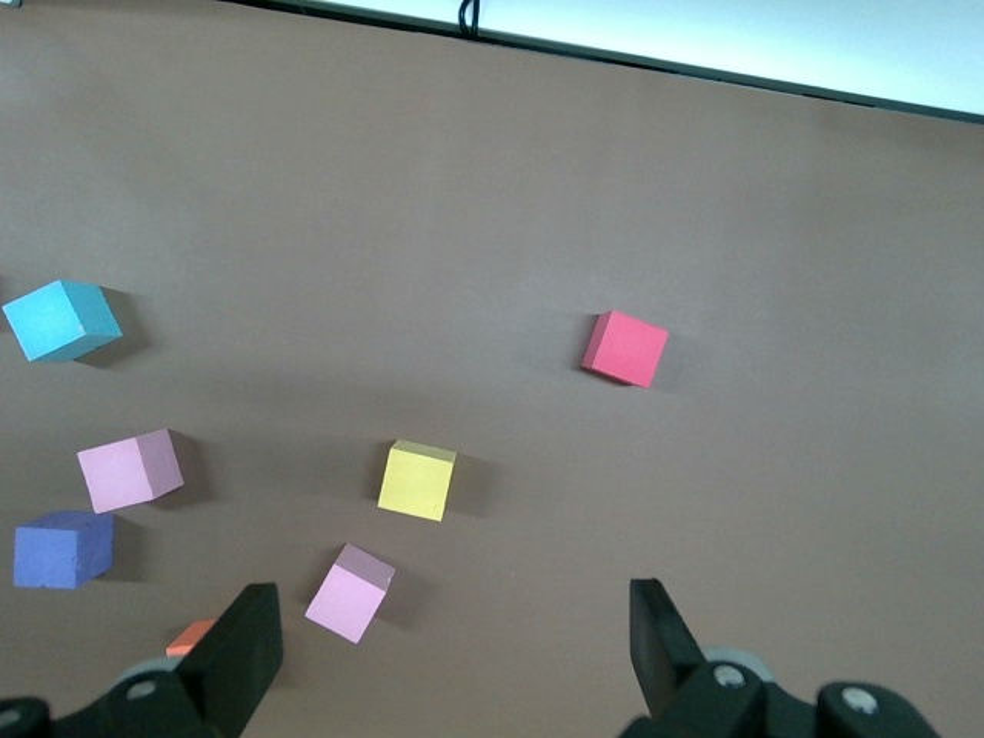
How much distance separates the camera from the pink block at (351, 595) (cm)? Roughly 57.4 cm from the viewpoint.
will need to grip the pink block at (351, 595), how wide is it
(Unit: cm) Something like 5.8 cm.
